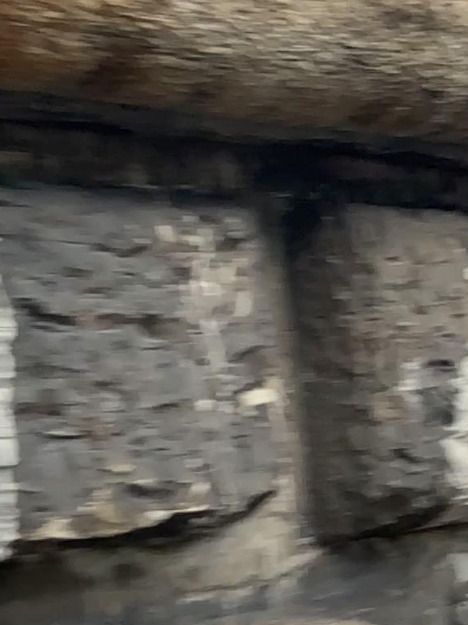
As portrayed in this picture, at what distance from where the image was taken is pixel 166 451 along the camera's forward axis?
3.65 feet

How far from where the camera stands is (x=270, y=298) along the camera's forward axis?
121 cm

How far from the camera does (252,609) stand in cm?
124

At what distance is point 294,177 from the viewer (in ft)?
4.45

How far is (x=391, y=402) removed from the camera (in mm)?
1301

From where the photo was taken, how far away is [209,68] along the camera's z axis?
3.55 ft

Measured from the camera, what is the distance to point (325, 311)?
1.30 m

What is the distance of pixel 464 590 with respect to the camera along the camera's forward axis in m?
1.41

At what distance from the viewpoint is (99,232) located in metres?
1.10
